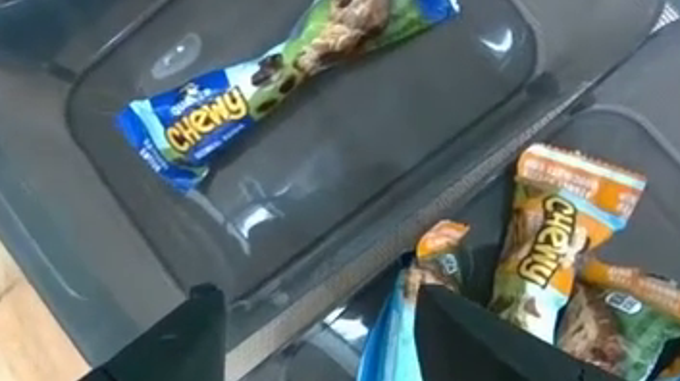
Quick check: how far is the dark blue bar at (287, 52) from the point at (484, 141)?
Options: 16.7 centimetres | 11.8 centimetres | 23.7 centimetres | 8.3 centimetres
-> 8.3 centimetres
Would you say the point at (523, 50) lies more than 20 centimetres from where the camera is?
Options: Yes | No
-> Yes
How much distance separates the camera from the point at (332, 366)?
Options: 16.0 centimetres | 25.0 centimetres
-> 25.0 centimetres
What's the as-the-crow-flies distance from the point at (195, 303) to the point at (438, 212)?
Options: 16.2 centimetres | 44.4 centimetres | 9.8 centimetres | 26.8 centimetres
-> 16.2 centimetres
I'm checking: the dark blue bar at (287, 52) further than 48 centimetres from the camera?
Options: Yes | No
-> No
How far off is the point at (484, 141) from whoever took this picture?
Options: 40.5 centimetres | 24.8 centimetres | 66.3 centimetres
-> 24.8 centimetres
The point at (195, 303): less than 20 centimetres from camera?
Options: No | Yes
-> Yes
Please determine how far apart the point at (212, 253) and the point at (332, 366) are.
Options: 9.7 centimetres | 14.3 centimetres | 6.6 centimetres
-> 6.6 centimetres
